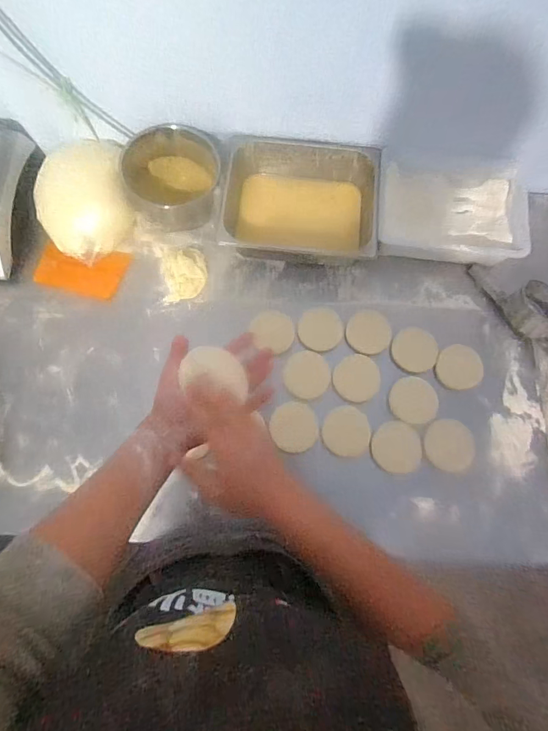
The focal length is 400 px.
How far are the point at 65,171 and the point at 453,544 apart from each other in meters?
1.07

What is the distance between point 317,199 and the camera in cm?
92.1

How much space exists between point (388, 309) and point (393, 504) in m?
0.39

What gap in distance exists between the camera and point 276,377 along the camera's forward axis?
79.3 centimetres

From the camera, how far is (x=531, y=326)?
0.78m

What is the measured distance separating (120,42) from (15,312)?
1.866ft

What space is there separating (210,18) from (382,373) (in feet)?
2.43

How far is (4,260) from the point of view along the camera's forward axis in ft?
2.77

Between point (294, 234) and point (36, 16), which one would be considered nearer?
point (36, 16)

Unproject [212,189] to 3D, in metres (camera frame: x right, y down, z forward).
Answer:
(-0.124, -0.363, 0.804)

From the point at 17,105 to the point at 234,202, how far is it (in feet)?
1.67

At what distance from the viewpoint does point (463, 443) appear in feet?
2.55

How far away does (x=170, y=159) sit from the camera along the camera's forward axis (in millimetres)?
897

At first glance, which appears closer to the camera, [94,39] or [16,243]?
[94,39]

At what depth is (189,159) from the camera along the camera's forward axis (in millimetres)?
888

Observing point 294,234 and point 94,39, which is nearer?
point 94,39

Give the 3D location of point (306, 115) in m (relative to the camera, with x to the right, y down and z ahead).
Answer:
(0.070, -0.525, 0.803)

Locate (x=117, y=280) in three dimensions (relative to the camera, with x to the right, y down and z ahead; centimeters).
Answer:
(-33.3, -18.4, 85.7)

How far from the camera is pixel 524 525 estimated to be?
0.74m

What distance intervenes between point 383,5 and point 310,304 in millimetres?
556

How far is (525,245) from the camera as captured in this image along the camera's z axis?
80.3 centimetres
